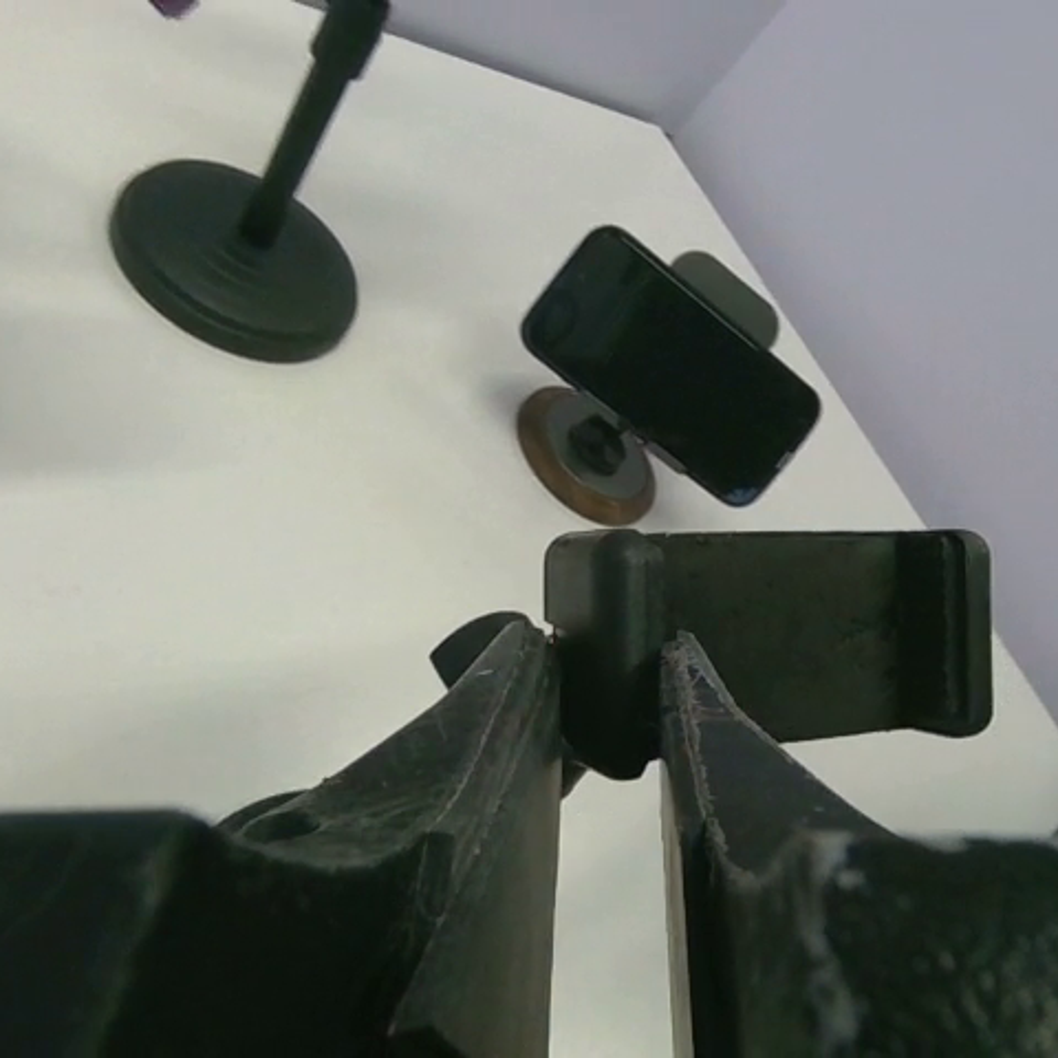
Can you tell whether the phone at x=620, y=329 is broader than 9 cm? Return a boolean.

false

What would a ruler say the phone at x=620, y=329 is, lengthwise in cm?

14.8

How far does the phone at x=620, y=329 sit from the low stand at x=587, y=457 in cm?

8.6

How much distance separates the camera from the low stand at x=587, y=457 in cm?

52.8

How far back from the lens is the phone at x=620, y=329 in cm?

46.8

